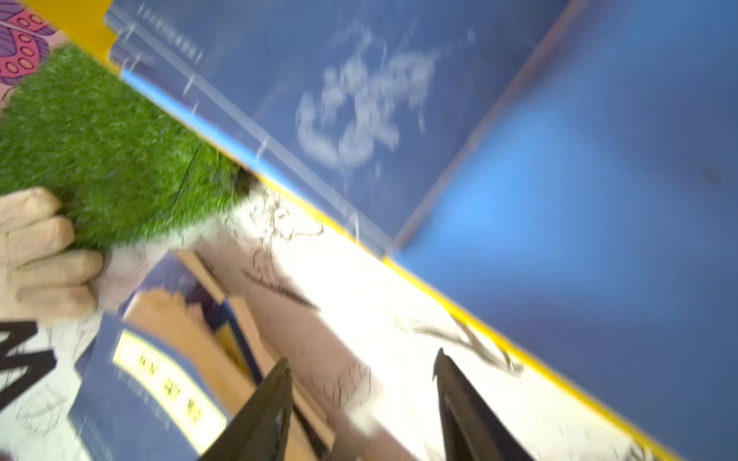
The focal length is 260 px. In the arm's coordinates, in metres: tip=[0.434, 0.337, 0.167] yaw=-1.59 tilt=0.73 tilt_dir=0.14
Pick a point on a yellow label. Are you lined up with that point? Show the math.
Yellow label: at (193, 412)
Going straight down, the gripper lands at: (383, 326)
Gap right in the picture ≈ -0.128 m
Gap up in the picture ≈ -0.045 m
Picture right, in the arm's axes = (cos(yaw), sin(yaw)) = (cos(-1.59), sin(-1.59)) = (-0.019, -1.000)
Picture up, in the arm's axes = (-sin(yaw), cos(yaw)) = (1.000, -0.019)
Move = gap right × picture right + gap up × picture up = -0.128 × (-0.019, -1.000) + (-0.045) × (1.000, -0.019) = (-0.043, 0.129) m
Goal = tip + move = (0.434, 0.337) + (-0.043, 0.129) = (0.391, 0.466) m
Distance to move = √((-0.043)² + 0.129²) = 0.136 m
Lined up (within 0.02 m)? 0.136 ≥ 0.02, so no
